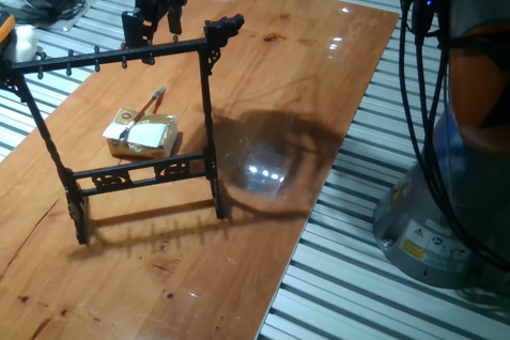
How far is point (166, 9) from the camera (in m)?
0.79
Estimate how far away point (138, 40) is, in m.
0.74
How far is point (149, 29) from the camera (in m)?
0.76
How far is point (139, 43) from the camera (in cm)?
74.8
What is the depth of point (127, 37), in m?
0.75
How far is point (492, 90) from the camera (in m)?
0.48
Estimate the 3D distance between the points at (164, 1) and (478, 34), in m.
0.47
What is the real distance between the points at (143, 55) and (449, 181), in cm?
49.0
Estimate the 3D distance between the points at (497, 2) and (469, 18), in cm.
2.8
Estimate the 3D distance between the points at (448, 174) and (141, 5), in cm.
50.1
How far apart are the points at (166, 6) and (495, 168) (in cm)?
52.6
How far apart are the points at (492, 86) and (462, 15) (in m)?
0.07
